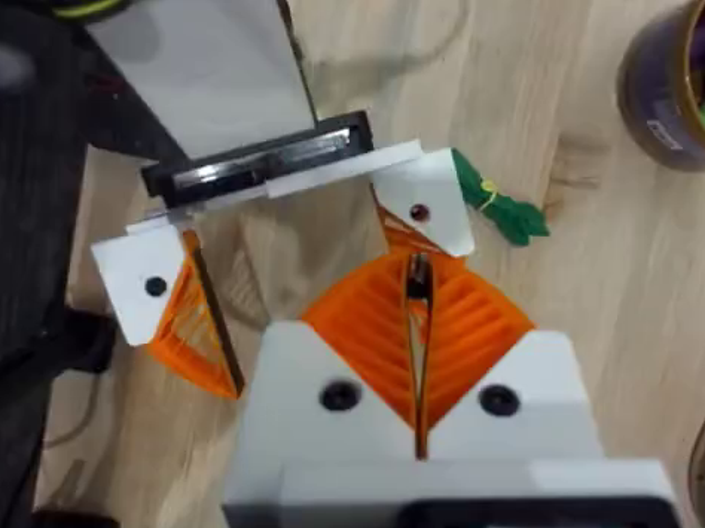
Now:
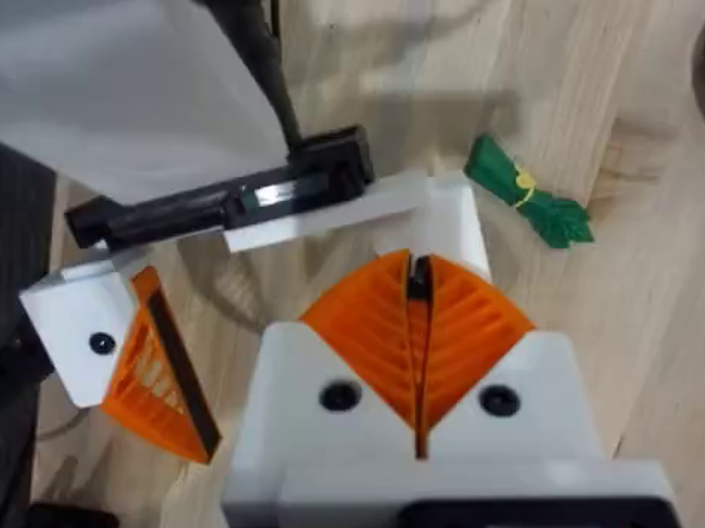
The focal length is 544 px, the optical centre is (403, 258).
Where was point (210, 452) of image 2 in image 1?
[239, 391]
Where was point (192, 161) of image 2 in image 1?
[249, 116]
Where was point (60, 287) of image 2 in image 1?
[124, 239]
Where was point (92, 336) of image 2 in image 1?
[149, 280]
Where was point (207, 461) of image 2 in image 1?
[236, 396]
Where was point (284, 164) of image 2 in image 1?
[310, 127]
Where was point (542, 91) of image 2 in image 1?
[498, 114]
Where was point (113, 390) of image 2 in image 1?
[160, 332]
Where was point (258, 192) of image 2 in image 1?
[292, 148]
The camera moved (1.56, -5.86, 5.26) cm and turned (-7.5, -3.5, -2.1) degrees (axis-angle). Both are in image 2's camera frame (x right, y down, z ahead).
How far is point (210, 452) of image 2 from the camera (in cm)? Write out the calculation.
In image 1: (239, 391)
Lens distortion: small
With the camera's turn undone = (239, 391) rotated by (7.5, 3.5, 2.1) degrees = (275, 311)
Parallax in y = 311 - 452 = -141 px
Pixels from centre = 311 - 258 = 53 px
Depth = (focal length · move down - pixels from centre · move ahead) / parallax = (544 · (-5.86) - 53 · 5.26) / (-141) = (-3187.84 - 278.78) / (-141) = -3466.62 / (-141) = 24.6 cm
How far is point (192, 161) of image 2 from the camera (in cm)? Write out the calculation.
In image 1: (249, 116)
Lens distortion: small
With the camera's turn undone = (249, 116) rotated by (7.5, 3.5, 2.1) degrees = (285, 34)
Parallax in y = 34 - 161 = -127 px
Pixels from centre = 34 - 258 = -224 px
Depth = (focal length · move down - pixels from centre · move ahead) / parallax = (544 · (-5.86) - (-224) · 5.26) / (-127) = (-3187.84 - (-1178.24)) / (-127) = -2009.6 / (-127) = 15.8 cm
